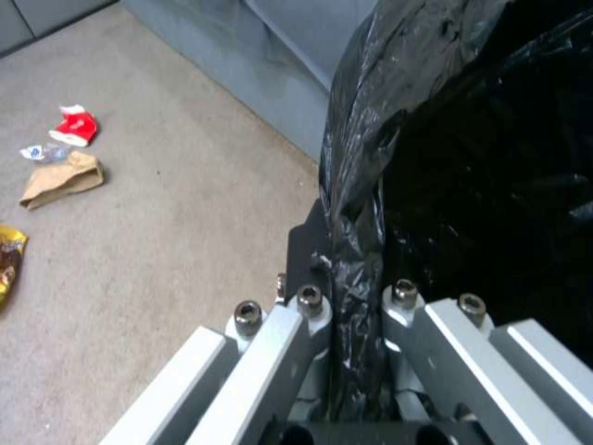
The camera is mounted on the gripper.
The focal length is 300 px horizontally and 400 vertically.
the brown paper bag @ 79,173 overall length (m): 0.182
